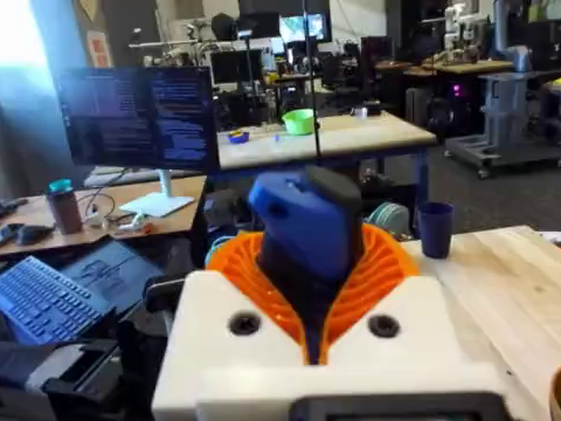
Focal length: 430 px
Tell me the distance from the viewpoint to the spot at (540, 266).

approximately 79.0cm

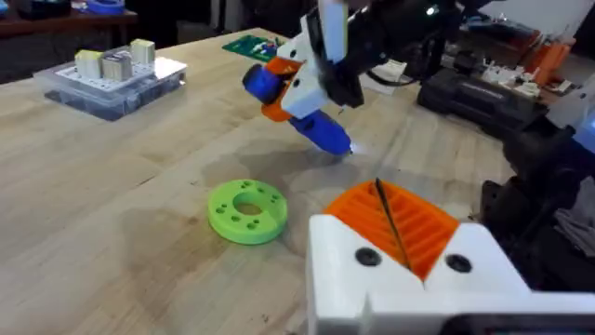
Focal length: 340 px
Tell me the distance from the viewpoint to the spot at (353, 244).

approximately 11.7cm

